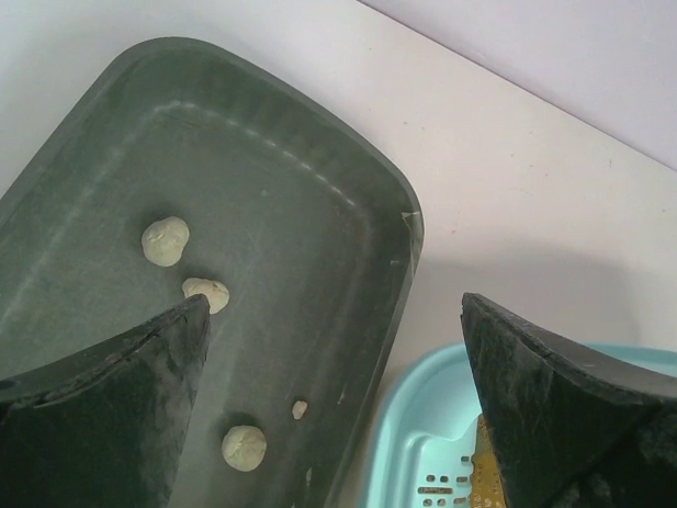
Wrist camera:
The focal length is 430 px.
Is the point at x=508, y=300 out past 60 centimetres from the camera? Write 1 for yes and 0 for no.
0
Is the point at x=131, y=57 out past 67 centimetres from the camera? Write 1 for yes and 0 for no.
0
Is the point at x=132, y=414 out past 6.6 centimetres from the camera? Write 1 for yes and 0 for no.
1
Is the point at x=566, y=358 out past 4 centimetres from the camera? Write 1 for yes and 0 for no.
1
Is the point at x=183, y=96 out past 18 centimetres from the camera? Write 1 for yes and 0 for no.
1
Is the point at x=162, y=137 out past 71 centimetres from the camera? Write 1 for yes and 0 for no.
0
